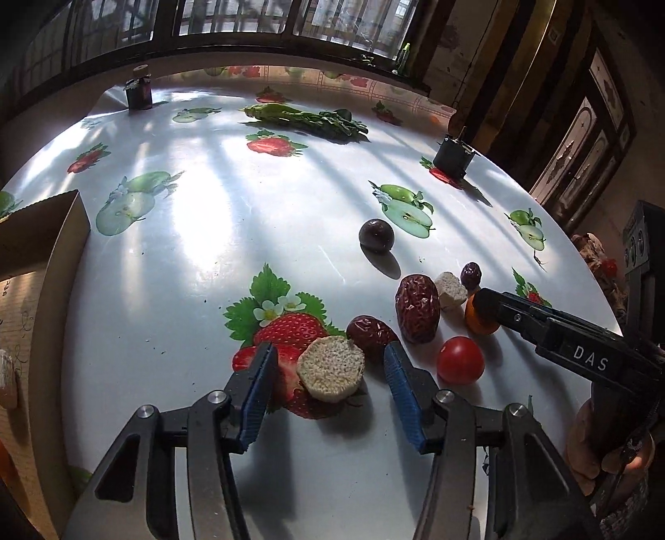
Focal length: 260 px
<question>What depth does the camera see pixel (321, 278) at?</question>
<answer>16.6 cm</answer>
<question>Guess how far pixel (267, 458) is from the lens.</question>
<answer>9.3 cm</answer>
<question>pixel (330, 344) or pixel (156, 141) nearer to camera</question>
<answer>pixel (330, 344)</answer>
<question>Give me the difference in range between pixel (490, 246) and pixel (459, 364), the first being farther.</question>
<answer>13.2 cm</answer>
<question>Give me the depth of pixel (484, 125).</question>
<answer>99.0 cm</answer>
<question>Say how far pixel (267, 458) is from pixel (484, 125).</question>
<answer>152.6 cm</answer>
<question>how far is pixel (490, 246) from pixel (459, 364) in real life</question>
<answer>19.6 cm</answer>
